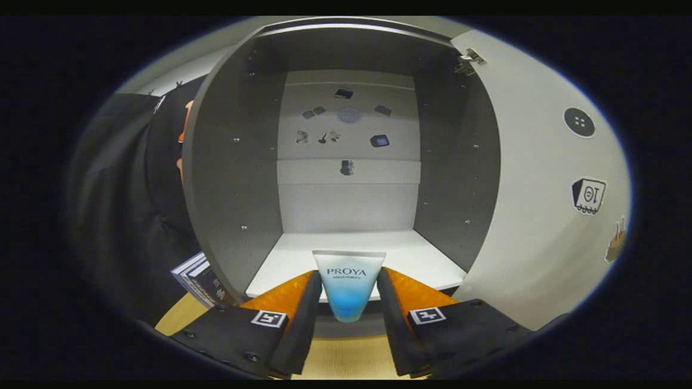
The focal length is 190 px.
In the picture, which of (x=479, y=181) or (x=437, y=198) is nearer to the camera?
(x=479, y=181)

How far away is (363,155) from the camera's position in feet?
1.66

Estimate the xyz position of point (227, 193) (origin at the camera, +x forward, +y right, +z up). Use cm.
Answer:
(23.9, -16.7, 0.4)

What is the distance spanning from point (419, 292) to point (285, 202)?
465 mm

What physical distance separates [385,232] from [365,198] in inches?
4.95

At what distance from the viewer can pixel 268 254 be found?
385mm

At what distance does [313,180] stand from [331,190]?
2.16 inches

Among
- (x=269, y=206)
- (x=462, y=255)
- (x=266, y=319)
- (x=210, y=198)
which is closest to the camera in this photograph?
(x=266, y=319)

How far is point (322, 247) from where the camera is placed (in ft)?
1.44

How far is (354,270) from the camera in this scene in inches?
5.46

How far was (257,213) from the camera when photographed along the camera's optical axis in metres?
0.35

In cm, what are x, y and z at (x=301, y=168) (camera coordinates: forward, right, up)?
(49.7, -11.6, 8.0)

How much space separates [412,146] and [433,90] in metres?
0.20

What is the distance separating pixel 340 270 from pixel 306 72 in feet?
1.94

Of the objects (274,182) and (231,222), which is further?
(274,182)

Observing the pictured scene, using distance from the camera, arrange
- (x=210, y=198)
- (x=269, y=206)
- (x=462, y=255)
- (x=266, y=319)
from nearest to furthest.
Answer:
1. (x=266, y=319)
2. (x=210, y=198)
3. (x=462, y=255)
4. (x=269, y=206)

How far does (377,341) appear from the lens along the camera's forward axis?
36.8 centimetres

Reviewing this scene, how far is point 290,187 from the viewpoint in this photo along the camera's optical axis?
0.50 metres

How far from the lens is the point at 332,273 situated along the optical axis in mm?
138

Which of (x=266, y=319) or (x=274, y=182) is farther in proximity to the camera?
(x=274, y=182)

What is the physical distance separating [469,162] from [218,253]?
0.42 m

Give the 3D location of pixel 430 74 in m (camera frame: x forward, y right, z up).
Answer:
(0.370, 0.211, 0.355)

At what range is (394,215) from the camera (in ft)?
1.76
